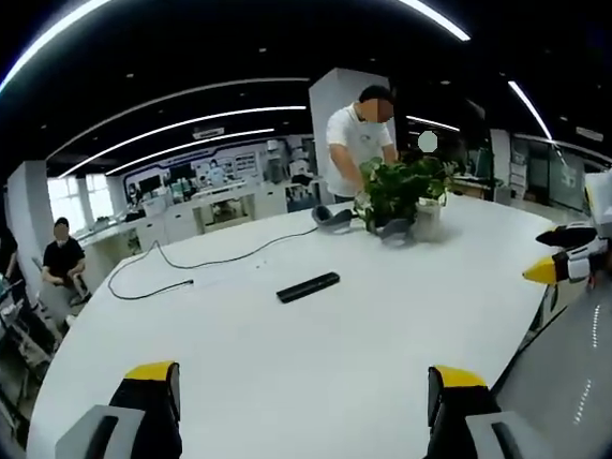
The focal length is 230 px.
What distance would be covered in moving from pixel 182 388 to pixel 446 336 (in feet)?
1.410

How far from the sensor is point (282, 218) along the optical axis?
1.150m

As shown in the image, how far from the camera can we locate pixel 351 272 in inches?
21.18

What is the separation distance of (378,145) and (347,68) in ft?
7.149

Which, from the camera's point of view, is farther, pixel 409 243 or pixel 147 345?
pixel 409 243

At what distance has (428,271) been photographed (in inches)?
19.12

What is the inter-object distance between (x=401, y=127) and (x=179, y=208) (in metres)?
3.332

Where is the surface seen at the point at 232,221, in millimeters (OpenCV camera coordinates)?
(-1084, -132, 3218)

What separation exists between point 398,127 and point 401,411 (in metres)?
3.694

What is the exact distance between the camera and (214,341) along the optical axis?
1.151 feet

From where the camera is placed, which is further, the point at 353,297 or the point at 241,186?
the point at 241,186

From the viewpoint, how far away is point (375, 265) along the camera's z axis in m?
0.559

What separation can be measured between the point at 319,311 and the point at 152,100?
12.996 ft

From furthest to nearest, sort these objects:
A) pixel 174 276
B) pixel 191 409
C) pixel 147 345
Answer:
pixel 174 276 > pixel 147 345 > pixel 191 409

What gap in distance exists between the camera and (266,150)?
15.441ft

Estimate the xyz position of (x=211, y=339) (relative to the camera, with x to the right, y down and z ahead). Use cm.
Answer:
(-17.5, 19.8, 35.6)

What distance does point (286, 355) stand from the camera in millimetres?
312

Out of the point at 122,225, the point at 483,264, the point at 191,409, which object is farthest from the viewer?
the point at 122,225

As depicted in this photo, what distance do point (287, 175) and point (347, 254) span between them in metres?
2.821

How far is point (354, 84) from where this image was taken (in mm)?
2654

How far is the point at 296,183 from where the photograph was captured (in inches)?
112.62

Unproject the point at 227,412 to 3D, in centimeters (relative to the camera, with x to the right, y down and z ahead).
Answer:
(-10.4, 23.4, 21.1)

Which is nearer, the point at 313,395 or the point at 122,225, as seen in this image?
the point at 313,395
